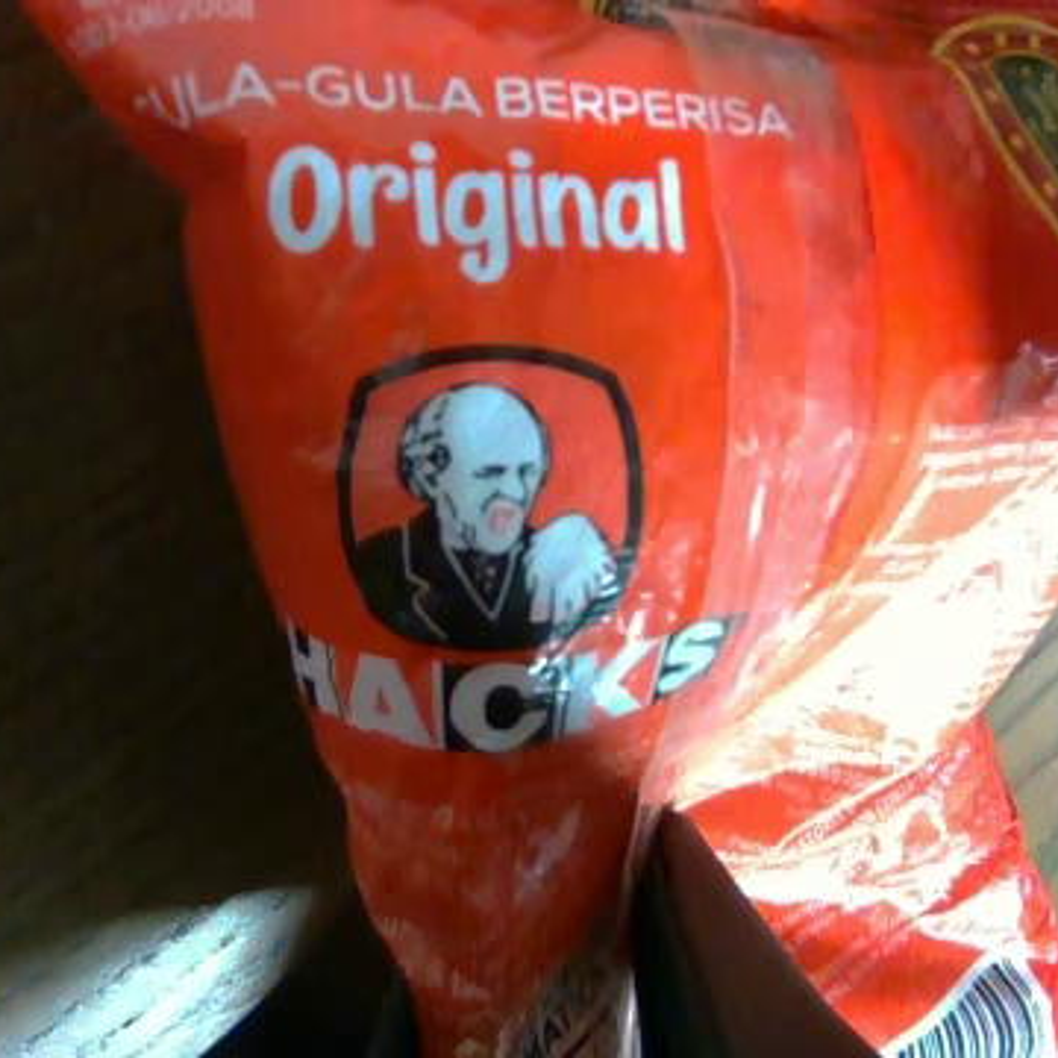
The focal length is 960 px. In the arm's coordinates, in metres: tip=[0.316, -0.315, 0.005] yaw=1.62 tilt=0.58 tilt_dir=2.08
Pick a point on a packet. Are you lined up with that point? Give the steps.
Packet: pixel (709, 298)
Where the gripper would land: (520, 867)
Error right in the image ≈ 0.003 m
Error up in the image ≈ 0.055 m
Image right, in the arm's axes = (cos(yaw), sin(yaw)) = (cos(1.62), sin(1.62)) = (-0.049, 0.999)
Image up, in the arm's axes = (-sin(yaw), cos(yaw)) = (-0.999, -0.049)
Move = error right × image right + error up × image up = 0.003 × (-0.049, 0.999) + 0.055 × (-0.999, -0.049) = (-0.055, 0.000) m
Goal = tip + move = (0.316, -0.315) + (-0.055, 0.000) = (0.261, -0.315) m
Length of the move = √((-0.055)² + 0.000²) = 0.055 m
Lined up (within 0.02 m)? 0.055 ≥ 0.02, so no
